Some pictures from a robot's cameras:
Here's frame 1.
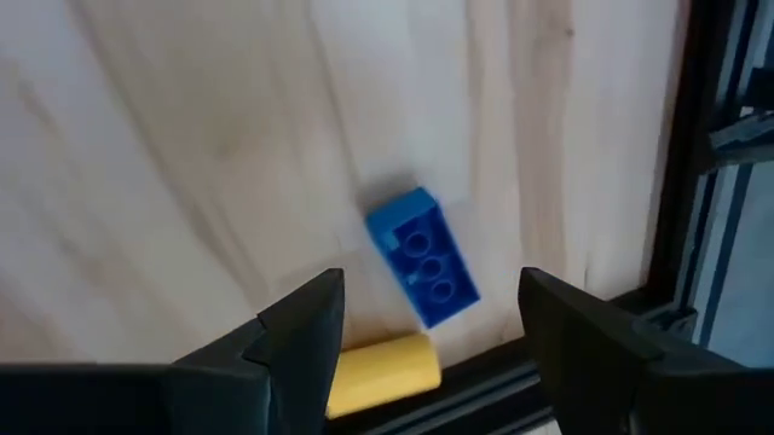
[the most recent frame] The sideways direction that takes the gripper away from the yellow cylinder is right.
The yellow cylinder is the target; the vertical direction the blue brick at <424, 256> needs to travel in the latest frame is down.
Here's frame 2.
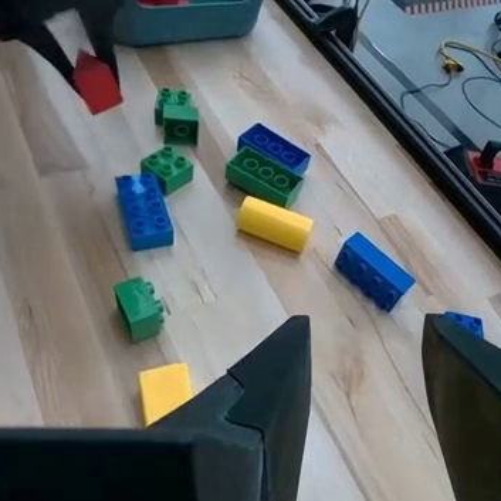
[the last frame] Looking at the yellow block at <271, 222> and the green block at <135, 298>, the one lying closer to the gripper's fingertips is the green block.
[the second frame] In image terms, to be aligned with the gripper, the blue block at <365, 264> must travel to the left.
